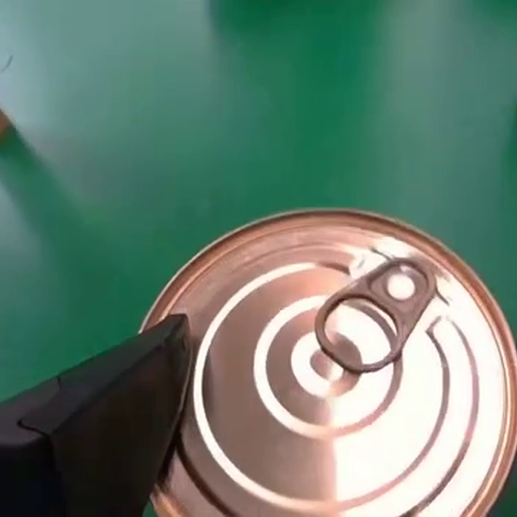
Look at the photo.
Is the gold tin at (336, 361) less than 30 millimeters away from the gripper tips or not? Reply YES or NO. YES
